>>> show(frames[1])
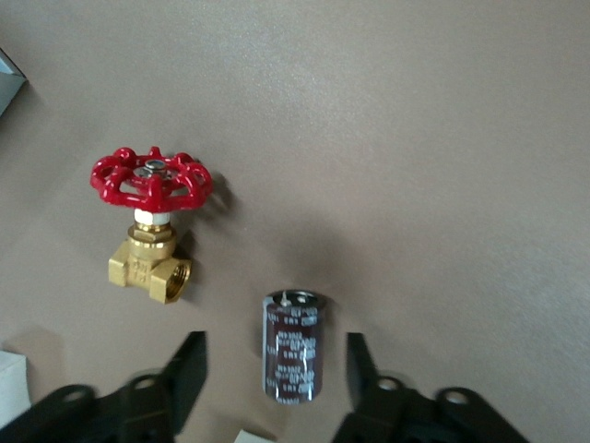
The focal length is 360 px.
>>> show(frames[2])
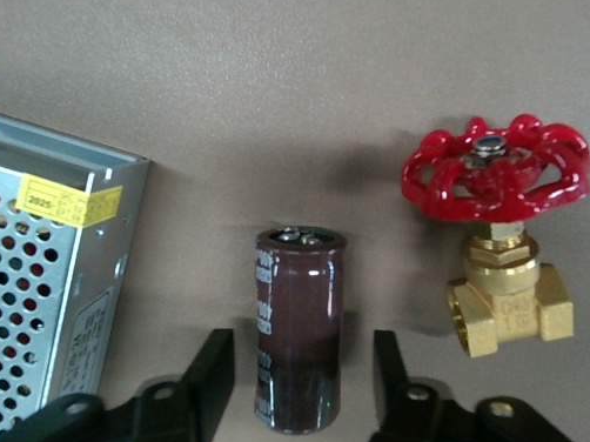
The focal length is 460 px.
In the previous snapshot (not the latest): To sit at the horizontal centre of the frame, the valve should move right.
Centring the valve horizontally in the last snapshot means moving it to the left.
